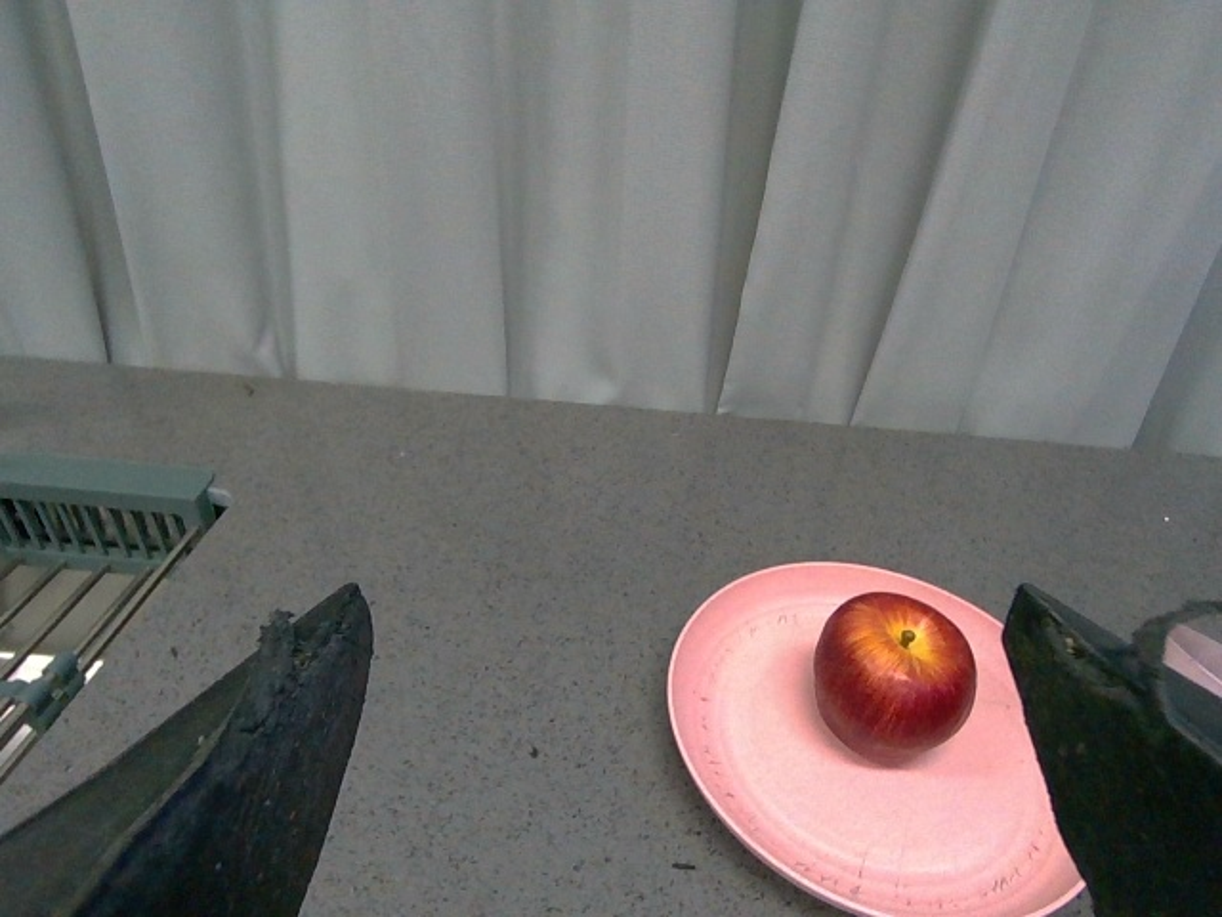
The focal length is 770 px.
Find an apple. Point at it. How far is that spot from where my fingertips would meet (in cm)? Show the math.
Where the fingertips would meet: at (686, 608), depth ~ 10.2 cm
Apple: at (892, 660), depth ~ 37.5 cm
Forward = object depth - fingertip depth = 37.5 - 10.2 = 27.3 cm
Right of the fingertips ~ 12.9 cm
Down from the fingertips ~ 7.5 cm
Straight-line distance = sqrt(forward**2 + right**2 + down**2) = sqrt(27.3**2 + 12.9**2 + 7.5**2) = 31.1 cm
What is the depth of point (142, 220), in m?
0.67
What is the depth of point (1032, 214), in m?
0.61
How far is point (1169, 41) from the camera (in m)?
0.53
